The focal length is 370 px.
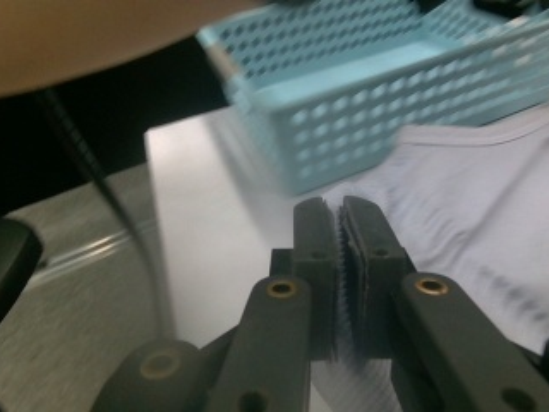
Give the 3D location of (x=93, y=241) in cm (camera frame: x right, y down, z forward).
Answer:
(-63.7, 12.5, 136.1)

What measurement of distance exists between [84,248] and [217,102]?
0.70m

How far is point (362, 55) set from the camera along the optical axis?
45.0cm

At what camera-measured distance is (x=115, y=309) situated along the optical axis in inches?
44.49

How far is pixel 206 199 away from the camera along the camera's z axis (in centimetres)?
31.2

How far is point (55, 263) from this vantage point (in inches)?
51.93

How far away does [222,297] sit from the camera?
0.791 ft

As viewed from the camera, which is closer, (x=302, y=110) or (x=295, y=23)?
(x=302, y=110)

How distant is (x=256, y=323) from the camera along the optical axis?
63mm

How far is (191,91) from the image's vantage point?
1.35 meters

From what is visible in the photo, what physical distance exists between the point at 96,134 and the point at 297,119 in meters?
1.26

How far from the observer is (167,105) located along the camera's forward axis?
4.424 ft

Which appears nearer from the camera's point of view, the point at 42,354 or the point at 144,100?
the point at 42,354

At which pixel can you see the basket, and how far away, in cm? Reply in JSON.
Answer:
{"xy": [366, 129], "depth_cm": 27.2}

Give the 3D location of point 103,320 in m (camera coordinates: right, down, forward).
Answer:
(-0.492, 0.331, 1.112)

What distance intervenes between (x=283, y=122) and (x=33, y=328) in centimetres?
121.5

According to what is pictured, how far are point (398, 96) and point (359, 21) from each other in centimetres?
21.1

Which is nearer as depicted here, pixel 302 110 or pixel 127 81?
pixel 302 110
